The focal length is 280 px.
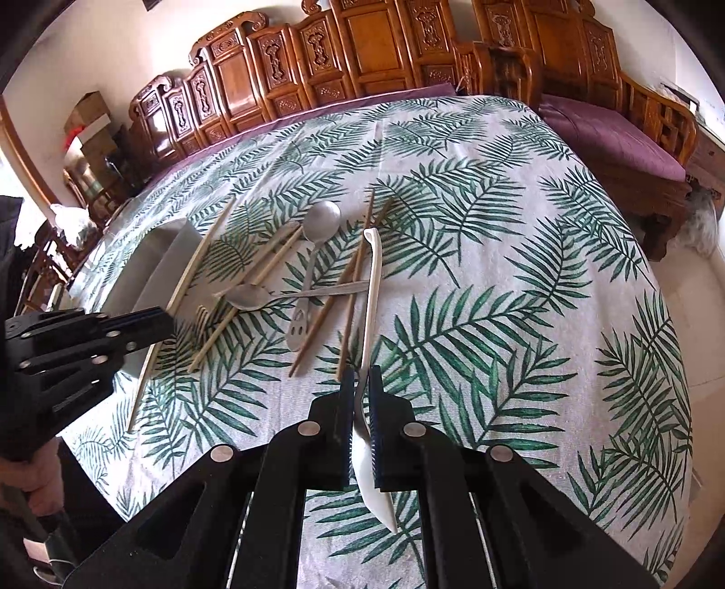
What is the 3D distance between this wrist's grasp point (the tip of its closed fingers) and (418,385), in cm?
6.0

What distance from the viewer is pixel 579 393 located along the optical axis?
13.6 cm

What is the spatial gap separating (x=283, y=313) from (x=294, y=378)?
0.063 meters

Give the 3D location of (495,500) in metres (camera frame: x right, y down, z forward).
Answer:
(0.035, 0.050, 0.053)

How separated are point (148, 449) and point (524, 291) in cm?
36.7

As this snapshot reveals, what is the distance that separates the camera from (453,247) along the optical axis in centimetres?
23.1

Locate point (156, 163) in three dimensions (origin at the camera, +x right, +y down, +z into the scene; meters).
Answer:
(-1.417, -0.985, 1.356)

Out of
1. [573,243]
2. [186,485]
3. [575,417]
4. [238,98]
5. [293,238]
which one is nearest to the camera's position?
[186,485]

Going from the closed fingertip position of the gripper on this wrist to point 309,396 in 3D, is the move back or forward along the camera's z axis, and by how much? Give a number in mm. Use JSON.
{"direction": "forward", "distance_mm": 59}

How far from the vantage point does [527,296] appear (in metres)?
0.185

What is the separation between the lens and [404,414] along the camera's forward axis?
90 millimetres

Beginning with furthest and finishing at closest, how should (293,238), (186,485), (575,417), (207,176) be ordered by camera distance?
(207,176)
(293,238)
(575,417)
(186,485)

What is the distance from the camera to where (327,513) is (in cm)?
13.9

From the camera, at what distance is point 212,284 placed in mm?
287

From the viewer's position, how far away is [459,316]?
0.635 ft

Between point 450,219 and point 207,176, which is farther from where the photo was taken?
point 207,176

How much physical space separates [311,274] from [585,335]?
23.6 cm

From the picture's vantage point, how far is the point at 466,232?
237mm

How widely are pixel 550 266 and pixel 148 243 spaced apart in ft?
1.660

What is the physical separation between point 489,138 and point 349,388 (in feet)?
1.357

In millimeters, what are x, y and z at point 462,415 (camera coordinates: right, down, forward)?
(63, 68, 155)

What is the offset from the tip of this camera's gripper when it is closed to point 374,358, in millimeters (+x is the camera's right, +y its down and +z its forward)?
(8, 0, 64)

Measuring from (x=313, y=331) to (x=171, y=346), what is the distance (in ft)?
0.574

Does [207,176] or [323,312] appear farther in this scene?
[207,176]

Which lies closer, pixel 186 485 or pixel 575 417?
pixel 186 485

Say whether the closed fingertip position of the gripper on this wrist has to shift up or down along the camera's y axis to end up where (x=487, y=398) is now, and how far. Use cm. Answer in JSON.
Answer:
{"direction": "down", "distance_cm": 2.2}

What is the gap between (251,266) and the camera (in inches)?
11.16
